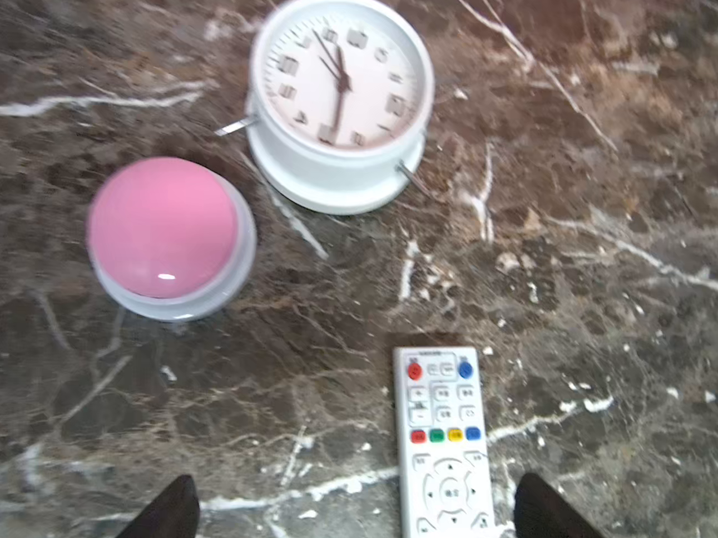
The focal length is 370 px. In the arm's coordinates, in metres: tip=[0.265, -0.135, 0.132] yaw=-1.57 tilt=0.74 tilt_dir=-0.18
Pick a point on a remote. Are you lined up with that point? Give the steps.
Remote: at (450, 489)
Spot straight below the gripper: (312, 434)
Offset right in the picture: about 0.073 m
Offset up in the picture: about -0.026 m
Picture right, in the arm's axes = (cos(yaw), sin(yaw)) = (cos(-1.57), sin(-1.57)) = (0.001, -1.000)
Picture up, in the arm's axes = (-sin(yaw), cos(yaw)) = (1.000, 0.001)
Move = offset right * picture right + offset up * picture up = 0.073 * (0.001, -1.000) + (-0.026) * (1.000, 0.001) = (-0.026, -0.073) m
Goal = tip + move = (0.265, -0.135) + (-0.026, -0.073) = (0.239, -0.208) m
Length of the move = sqrt((-0.026)^2 + (-0.073)^2) = 0.077 m
Lined up (within 0.02 m)? 0.077 >= 0.02, so no
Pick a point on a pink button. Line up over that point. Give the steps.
Pink button: at (162, 227)
Spot straight below the gripper: (312, 434)
Offset right in the picture: about -0.081 m
Offset up in the picture: about 0.099 m
Picture right, in the arm's axes = (cos(yaw), sin(yaw)) = (cos(-1.57), sin(-1.57)) = (0.001, -1.000)
Picture up, in the arm's axes = (-sin(yaw), cos(yaw)) = (1.000, 0.001)
Move = offset right * picture right + offset up * picture up = -0.081 * (0.001, -1.000) + 0.099 * (1.000, 0.001) = (0.099, 0.081) m
Goal = tip + move = (0.265, -0.135) + (0.099, 0.081) = (0.364, -0.054) m
Length of the move = sqrt(0.099^2 + 0.081^2) = 0.128 m
Lined up before moving (within 0.02 m)? 0.128 >= 0.02, so no
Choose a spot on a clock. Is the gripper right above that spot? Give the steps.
Clock: at (342, 90)
Spot straight below the gripper: (312, 434)
Offset right in the picture: about 0.010 m
Offset up in the picture: about 0.176 m
Picture right, in the arm's axes = (cos(yaw), sin(yaw)) = (cos(-1.57), sin(-1.57)) = (0.001, -1.000)
Picture up, in the arm's axes = (-sin(yaw), cos(yaw)) = (1.000, 0.001)
Move = offset right * picture right + offset up * picture up = 0.010 * (0.001, -1.000) + 0.176 * (1.000, 0.001) = (0.176, -0.010) m
Goal = tip + move = (0.265, -0.135) + (0.176, -0.010) = (0.441, -0.145) m
Length of the move = sqrt(0.176^2 + (-0.010)^2) = 0.176 m
Lined up (within 0.02 m)? 0.176 >= 0.02, so no
